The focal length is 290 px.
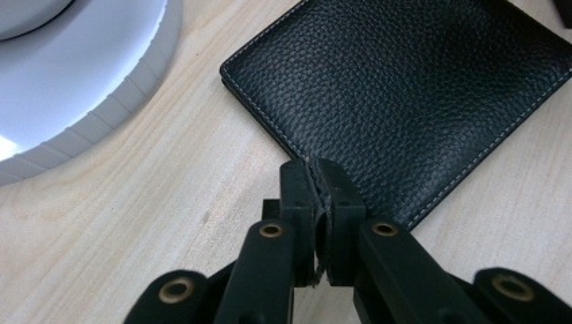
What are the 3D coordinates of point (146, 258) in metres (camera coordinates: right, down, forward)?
(-0.052, 0.036, 0.109)

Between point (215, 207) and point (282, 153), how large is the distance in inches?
1.36

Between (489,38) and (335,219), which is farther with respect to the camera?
(489,38)

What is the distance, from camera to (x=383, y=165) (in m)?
0.109

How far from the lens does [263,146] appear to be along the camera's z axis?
0.402 feet

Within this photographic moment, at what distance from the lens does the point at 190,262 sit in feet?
0.353

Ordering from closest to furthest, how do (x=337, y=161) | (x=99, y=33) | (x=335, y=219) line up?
(x=335, y=219) → (x=337, y=161) → (x=99, y=33)

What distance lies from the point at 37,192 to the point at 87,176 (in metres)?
0.021

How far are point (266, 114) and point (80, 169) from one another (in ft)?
0.268

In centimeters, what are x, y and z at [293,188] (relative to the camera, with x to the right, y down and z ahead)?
(0.2, 0.7, 7.9)

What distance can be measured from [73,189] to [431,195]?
0.140 m

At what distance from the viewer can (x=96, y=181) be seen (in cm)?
12.0

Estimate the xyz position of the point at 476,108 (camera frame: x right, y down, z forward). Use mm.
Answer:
(74, -21, 113)

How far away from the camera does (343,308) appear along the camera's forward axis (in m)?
0.100

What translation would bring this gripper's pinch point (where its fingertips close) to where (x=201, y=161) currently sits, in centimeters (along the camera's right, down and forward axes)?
(-4.4, -0.8, 0.8)

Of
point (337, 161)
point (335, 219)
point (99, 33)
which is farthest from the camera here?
point (99, 33)

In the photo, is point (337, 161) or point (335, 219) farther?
point (337, 161)

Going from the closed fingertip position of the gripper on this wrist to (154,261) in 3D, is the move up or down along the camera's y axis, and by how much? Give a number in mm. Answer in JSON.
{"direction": "down", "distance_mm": 29}

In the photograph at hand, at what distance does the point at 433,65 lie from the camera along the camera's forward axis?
0.395 ft

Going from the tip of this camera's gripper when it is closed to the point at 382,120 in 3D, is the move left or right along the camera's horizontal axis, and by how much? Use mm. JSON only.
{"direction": "right", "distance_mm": 28}

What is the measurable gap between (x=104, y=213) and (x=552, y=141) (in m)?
0.182

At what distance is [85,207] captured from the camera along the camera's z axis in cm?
11.6

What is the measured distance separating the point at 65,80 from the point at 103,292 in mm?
87

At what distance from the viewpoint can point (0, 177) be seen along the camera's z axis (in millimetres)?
115

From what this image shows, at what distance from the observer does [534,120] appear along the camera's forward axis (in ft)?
0.399

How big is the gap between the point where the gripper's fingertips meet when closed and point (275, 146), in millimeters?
22
